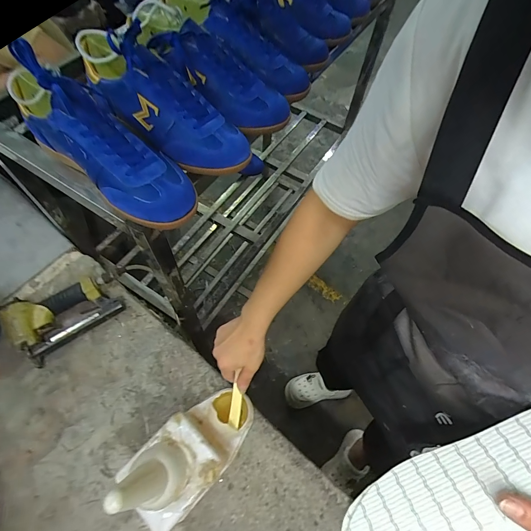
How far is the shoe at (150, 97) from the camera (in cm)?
41.3
